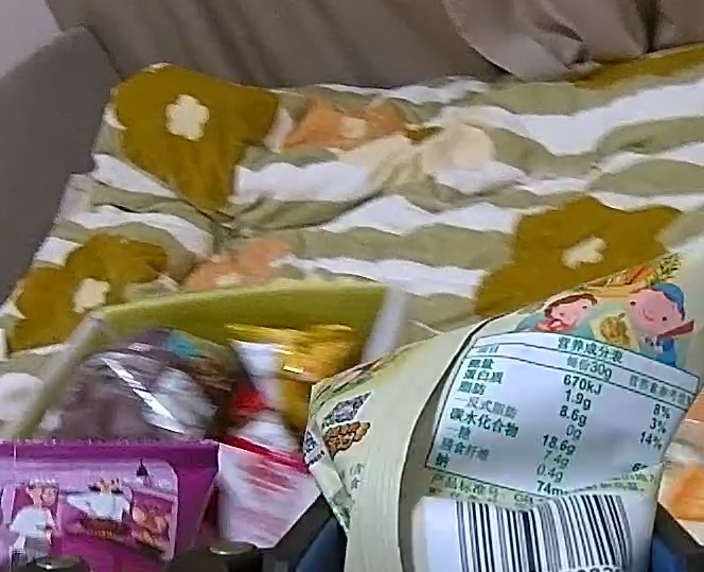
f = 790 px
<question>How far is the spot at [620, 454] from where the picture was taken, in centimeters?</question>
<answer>11.5</answer>
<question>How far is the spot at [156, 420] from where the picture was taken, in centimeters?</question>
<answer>42.9</answer>
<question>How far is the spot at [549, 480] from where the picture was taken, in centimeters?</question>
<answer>11.5</answer>
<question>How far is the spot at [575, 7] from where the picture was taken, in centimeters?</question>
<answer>130.5</answer>
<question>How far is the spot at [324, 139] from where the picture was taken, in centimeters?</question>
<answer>134.8</answer>
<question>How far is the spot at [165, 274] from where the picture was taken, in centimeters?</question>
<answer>124.6</answer>
